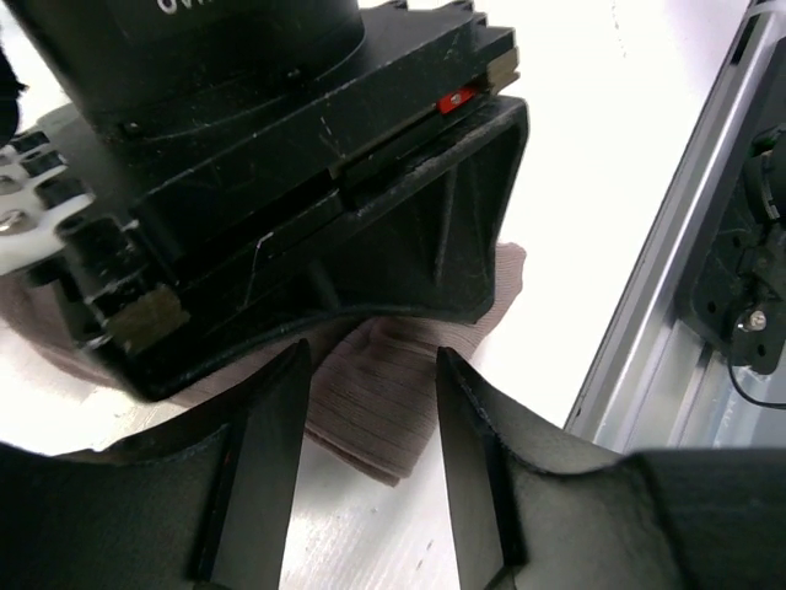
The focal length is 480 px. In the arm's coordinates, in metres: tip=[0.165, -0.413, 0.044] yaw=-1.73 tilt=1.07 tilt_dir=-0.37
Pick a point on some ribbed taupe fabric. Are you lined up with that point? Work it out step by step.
Ribbed taupe fabric: at (372, 412)
Spot straight below the gripper: (357, 356)
Gap right in the picture ≈ 0.005 m
Gap up in the picture ≈ -0.017 m
Picture right, in the arm's axes = (cos(yaw), sin(yaw)) = (cos(-1.73), sin(-1.73)) = (-0.159, -0.987)
Picture up, in the arm's axes = (-sin(yaw), cos(yaw)) = (0.987, -0.159)
Move = gap right · picture right + gap up · picture up = 0.005 · (-0.159, -0.987) + (-0.017) · (0.987, -0.159) = (-0.018, -0.002) m
Goal = tip + move = (0.165, -0.413) + (-0.018, -0.002) = (0.147, -0.415) m
Distance to move = √((-0.018)² + (-0.002)²) = 0.018 m
Lined up (within 0.02 m)? 0.018 < 0.02, so yes
